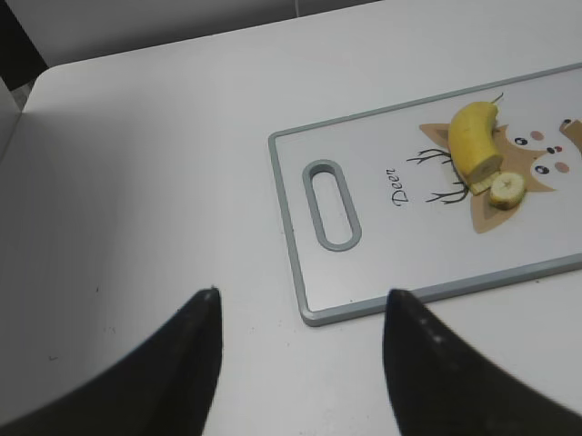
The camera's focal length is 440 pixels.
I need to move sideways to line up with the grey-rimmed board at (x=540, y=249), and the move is nineteen centimetres to the right.
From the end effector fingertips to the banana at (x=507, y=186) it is thirty-two centimetres.
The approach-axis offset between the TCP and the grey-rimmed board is twenty-two centimetres.
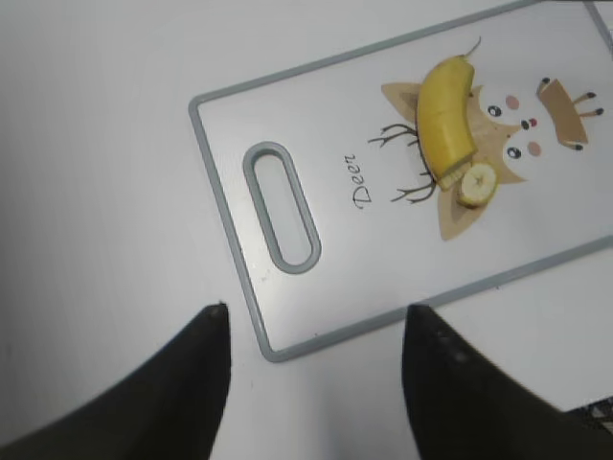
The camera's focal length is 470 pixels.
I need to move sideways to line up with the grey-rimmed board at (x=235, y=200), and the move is six centimetres to the left.
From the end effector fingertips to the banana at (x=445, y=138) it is twenty-six centimetres.
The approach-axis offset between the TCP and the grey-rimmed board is twenty-four centimetres.
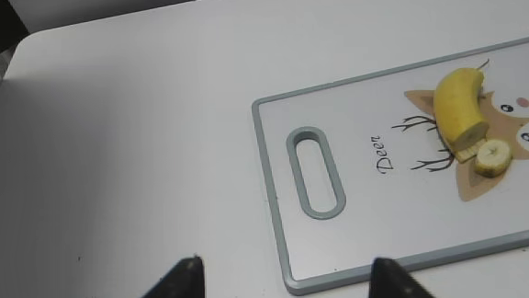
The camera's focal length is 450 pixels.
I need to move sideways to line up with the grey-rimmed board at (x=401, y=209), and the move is ten centimetres to the right.
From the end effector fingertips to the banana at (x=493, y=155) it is thirty-two centimetres.
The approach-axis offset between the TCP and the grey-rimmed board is twenty-four centimetres.
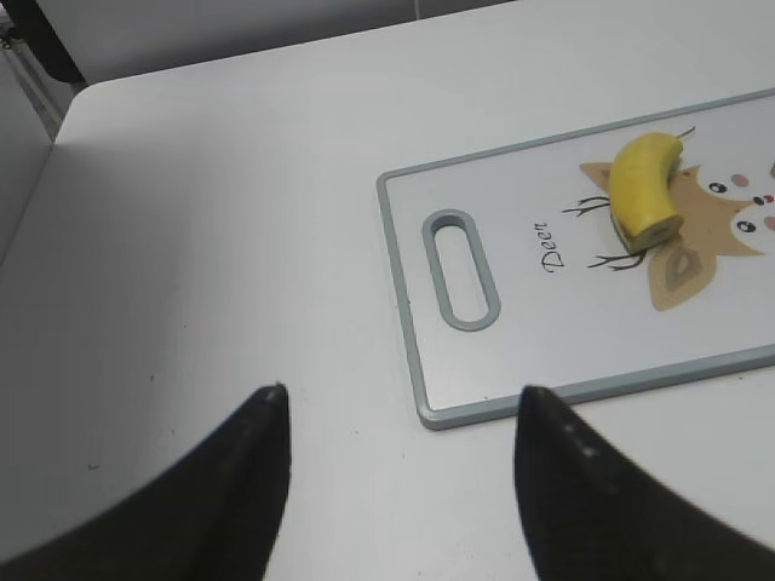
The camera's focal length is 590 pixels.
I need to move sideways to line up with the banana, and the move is sixteen centimetres to the right.
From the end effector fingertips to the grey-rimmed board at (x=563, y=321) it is twenty-seven centimetres.
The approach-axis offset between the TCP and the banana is twenty-seven centimetres.
